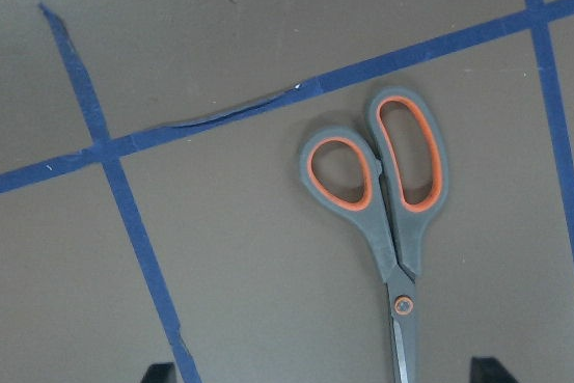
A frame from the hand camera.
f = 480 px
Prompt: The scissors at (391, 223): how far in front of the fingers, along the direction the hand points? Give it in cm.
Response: 11.1

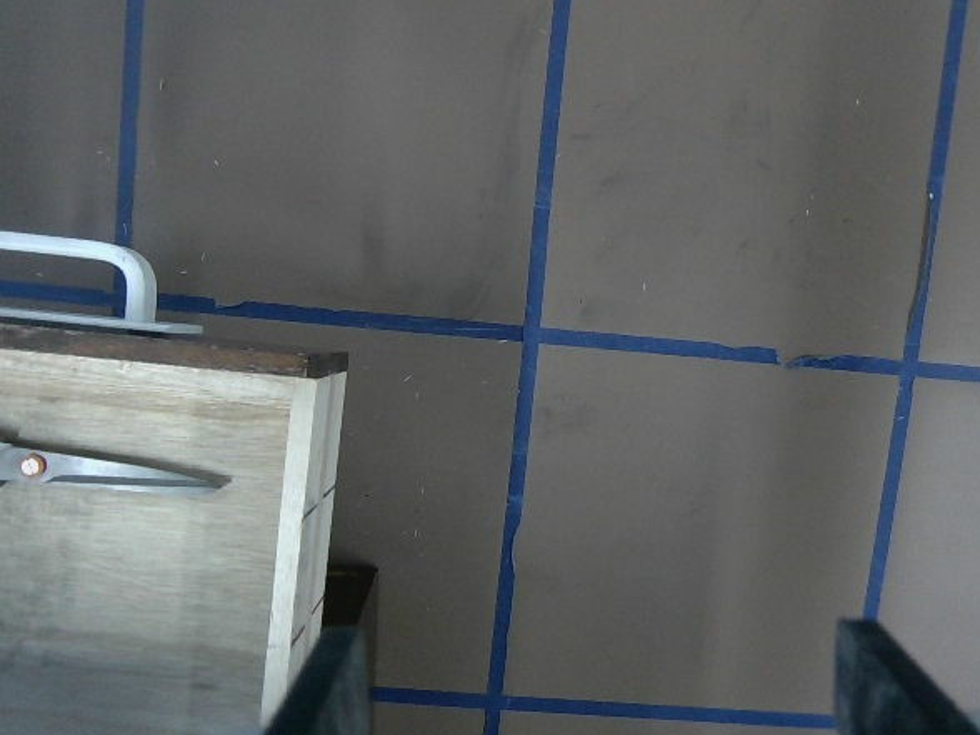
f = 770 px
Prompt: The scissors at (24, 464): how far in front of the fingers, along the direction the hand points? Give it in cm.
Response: 17.8

